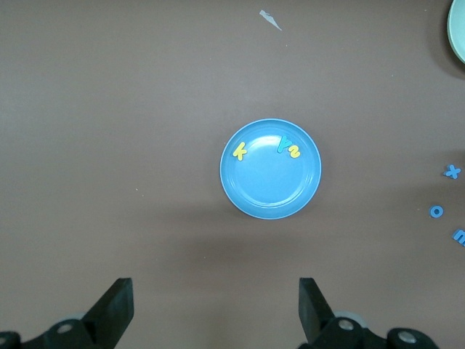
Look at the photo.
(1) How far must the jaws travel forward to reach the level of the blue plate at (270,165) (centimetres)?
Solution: 40.4
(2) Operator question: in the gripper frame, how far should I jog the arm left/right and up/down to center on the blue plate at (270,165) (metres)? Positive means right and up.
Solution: [0.081, 0.051]
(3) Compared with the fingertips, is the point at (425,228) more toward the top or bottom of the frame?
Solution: top
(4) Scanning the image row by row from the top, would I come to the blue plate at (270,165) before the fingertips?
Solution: yes
